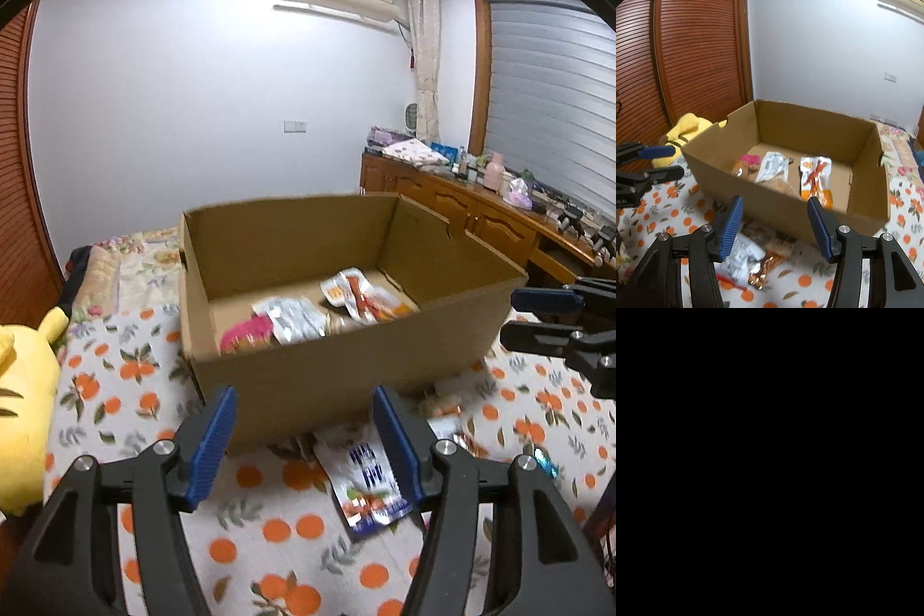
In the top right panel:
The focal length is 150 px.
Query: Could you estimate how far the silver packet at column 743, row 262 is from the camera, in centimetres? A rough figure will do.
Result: Around 17 cm
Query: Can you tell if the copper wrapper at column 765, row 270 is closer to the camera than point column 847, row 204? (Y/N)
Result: Y
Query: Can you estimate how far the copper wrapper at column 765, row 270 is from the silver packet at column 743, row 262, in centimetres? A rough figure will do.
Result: Around 3 cm
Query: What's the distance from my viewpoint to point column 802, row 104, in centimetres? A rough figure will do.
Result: Around 208 cm
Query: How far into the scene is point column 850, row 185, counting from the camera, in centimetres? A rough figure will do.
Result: Around 29 cm
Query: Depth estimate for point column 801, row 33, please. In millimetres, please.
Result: Around 1450 mm
